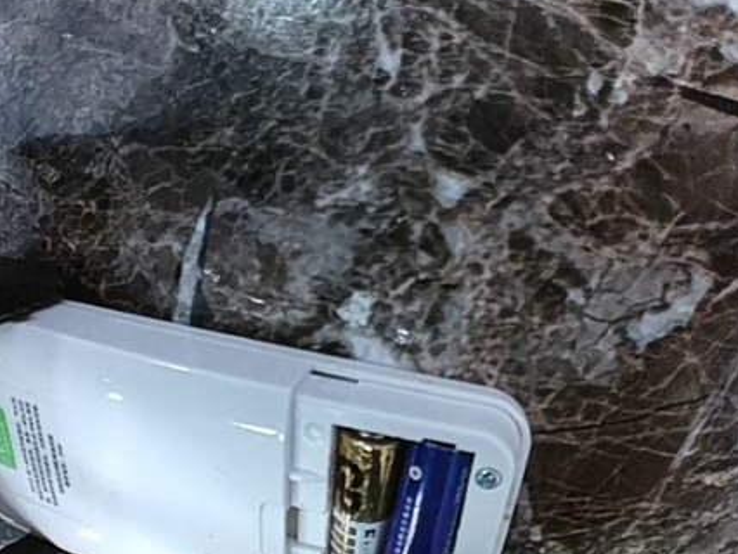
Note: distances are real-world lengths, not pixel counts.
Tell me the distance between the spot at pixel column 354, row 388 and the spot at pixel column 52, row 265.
6.8 centimetres.

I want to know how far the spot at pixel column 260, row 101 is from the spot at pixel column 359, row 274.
3.2 centimetres.

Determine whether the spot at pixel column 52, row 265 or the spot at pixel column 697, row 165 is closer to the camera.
The spot at pixel column 697, row 165.

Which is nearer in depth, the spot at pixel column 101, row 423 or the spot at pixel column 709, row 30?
The spot at pixel column 709, row 30.

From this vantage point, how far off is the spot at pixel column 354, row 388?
8.7 centimetres.

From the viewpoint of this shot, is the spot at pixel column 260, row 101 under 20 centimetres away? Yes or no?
Yes.

